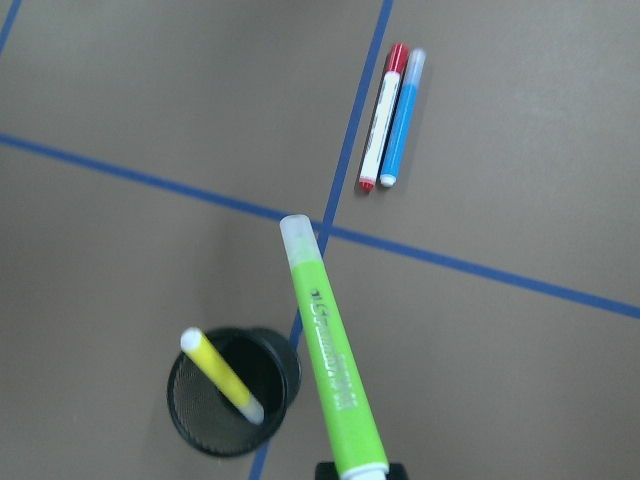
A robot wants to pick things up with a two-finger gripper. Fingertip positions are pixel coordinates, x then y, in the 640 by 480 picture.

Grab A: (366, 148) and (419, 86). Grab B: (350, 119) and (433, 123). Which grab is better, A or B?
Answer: B

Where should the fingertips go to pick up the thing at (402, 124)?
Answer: [[364, 114], [420, 125]]

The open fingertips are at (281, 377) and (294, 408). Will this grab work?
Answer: No

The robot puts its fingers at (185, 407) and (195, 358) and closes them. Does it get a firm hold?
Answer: No

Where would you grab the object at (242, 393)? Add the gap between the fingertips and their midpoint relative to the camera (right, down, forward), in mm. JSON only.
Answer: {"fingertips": [[181, 444], [198, 322]], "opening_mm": 90, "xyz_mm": [-98, 109, 349]}

